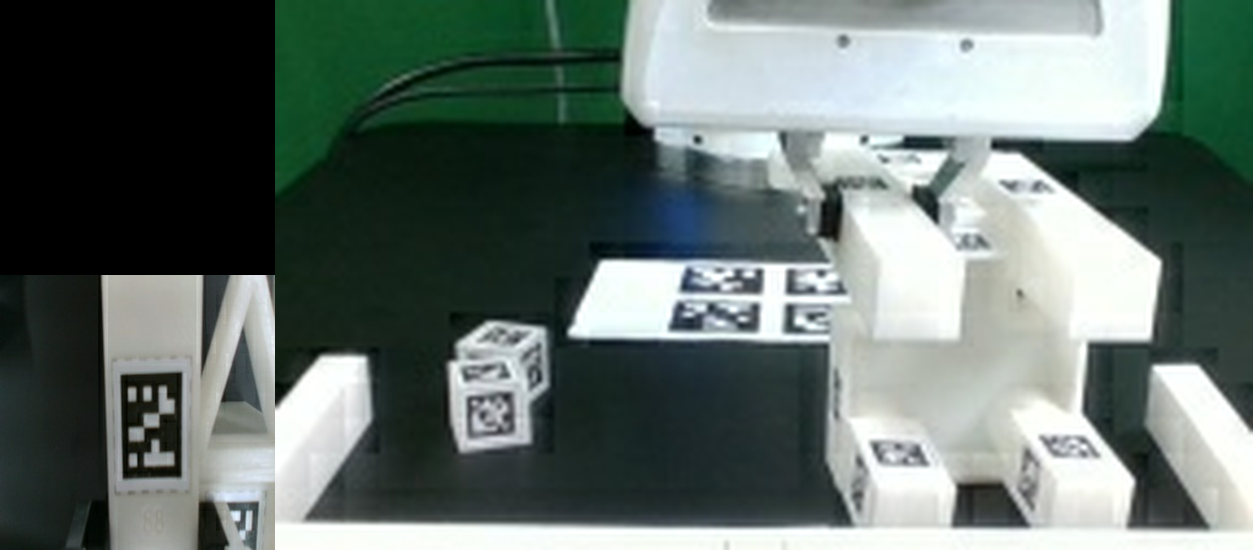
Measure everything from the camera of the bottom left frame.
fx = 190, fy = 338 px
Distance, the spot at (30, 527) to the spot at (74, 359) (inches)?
4.3 in.
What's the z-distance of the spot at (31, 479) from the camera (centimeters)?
19.5 cm.
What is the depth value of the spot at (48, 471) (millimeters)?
193 mm.
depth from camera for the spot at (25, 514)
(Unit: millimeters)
199 mm.
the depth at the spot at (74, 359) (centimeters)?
17.9 cm.
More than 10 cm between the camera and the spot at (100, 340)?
Yes.
